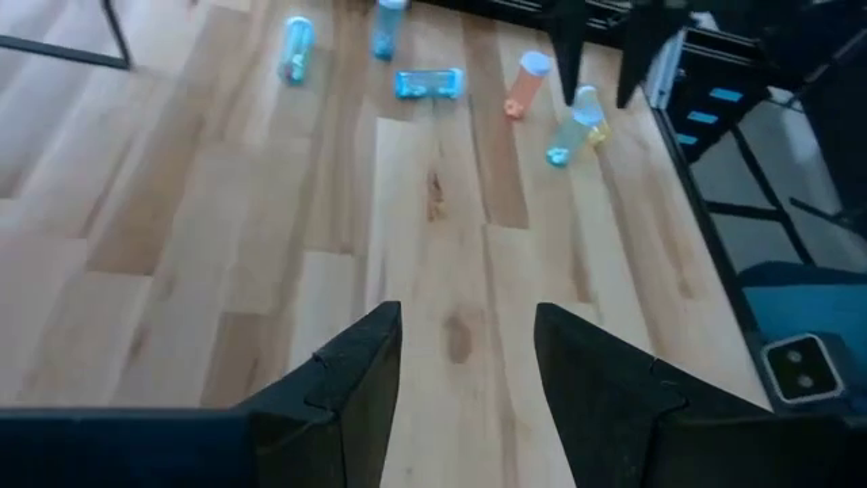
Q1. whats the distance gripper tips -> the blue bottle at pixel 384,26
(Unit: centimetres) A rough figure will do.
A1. 38cm.

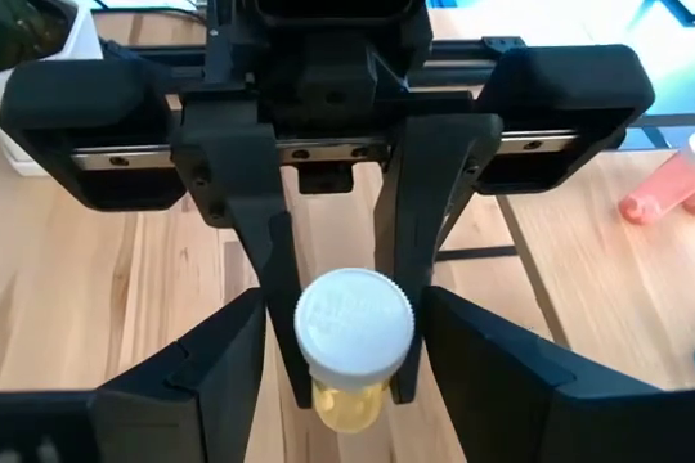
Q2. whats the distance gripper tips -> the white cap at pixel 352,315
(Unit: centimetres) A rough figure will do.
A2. 2cm.

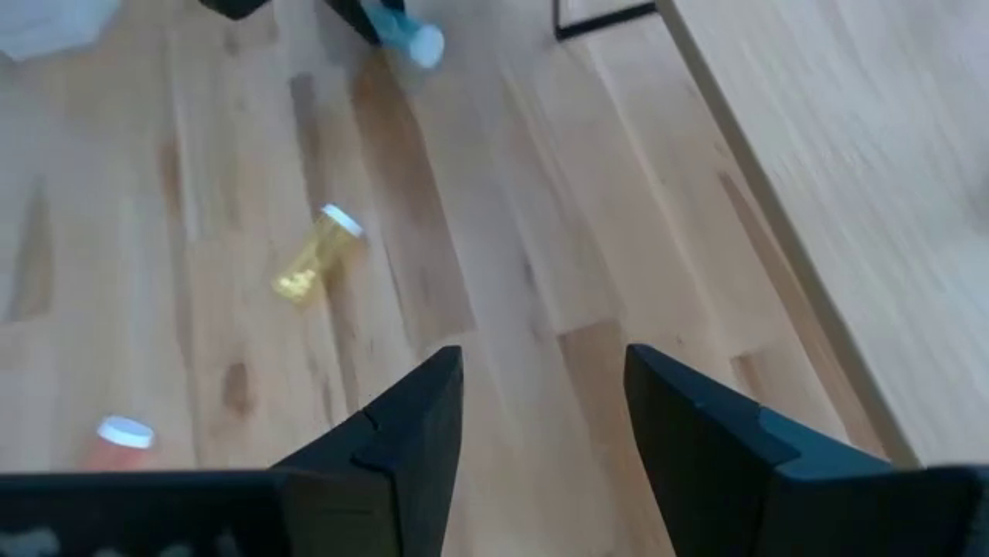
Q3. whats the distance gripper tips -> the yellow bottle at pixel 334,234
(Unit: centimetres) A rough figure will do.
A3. 25cm.

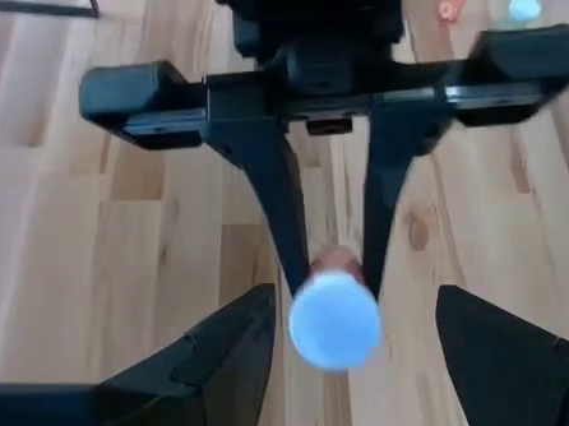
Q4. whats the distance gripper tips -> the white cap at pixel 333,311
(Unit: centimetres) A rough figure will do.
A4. 1cm.

